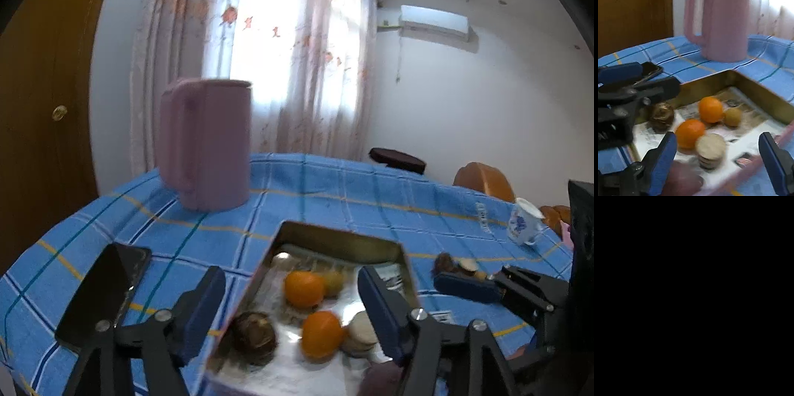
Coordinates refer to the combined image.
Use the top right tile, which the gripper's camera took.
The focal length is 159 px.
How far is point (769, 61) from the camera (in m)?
0.415
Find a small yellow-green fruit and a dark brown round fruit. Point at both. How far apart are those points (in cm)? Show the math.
Small yellow-green fruit: pixel (733, 117), depth ~ 21.5 cm
Dark brown round fruit: pixel (662, 116), depth ~ 19.9 cm
Difference in the image plane ~ 9.6 cm
Depth difference = 21.5 - 19.9 = 1.6 cm
Distance = sqrt(difference in the image plane**2 + depth difference**2) = sqrt(9.6**2 + 1.6**2) = 9.7 cm
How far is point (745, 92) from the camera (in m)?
0.270
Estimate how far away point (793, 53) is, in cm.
38.9
